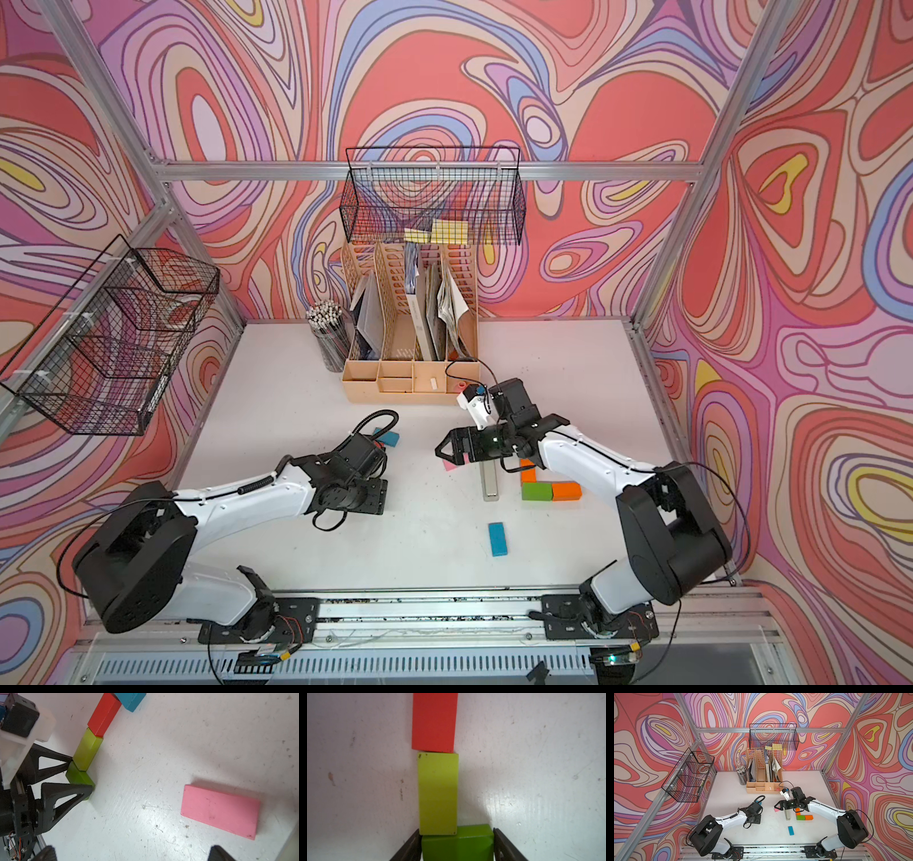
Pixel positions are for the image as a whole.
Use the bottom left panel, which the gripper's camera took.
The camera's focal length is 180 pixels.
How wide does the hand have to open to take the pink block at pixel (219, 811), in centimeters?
I'd say 2.9 cm.
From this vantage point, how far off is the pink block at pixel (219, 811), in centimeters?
The camera is 15.1 cm from the pink block at pixel (219, 811).
